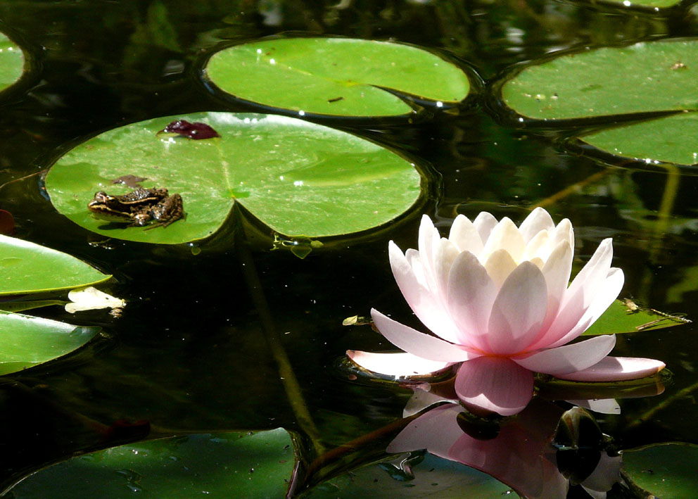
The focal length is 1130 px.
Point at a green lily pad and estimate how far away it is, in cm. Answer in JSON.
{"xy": [243, 174], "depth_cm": 56.3}
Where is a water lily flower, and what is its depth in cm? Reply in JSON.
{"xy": [502, 312], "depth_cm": 39.2}
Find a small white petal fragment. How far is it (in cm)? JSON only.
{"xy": [91, 300], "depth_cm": 46.2}
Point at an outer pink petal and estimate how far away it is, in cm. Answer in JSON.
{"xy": [419, 340], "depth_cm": 39.9}
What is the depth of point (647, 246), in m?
0.502
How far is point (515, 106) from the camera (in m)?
0.647
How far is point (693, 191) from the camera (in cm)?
55.3
